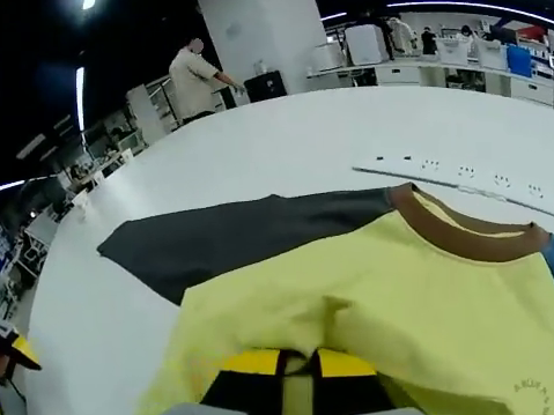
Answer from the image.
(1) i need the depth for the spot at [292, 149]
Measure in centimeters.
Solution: Its depth is about 39.5 cm.
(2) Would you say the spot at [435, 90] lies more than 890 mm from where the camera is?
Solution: No.
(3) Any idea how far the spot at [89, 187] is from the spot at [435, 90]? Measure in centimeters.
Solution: ~576.6 cm
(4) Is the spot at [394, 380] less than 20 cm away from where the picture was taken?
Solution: Yes.
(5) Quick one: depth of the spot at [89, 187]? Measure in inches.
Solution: The camera is 162.9 in from the spot at [89, 187].
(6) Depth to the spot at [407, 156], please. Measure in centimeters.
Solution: About 26.5 cm.
